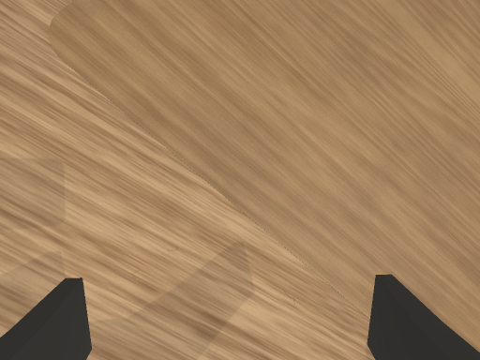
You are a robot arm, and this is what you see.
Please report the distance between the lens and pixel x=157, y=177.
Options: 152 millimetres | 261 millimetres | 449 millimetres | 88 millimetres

152 millimetres

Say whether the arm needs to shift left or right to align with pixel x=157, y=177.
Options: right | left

left

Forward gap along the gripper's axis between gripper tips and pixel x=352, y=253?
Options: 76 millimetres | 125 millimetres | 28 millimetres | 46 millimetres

76 millimetres

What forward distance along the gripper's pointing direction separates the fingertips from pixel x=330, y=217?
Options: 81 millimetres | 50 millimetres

81 millimetres

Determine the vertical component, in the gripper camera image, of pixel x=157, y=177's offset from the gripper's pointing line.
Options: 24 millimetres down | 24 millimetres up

24 millimetres up

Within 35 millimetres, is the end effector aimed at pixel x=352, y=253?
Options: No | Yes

No

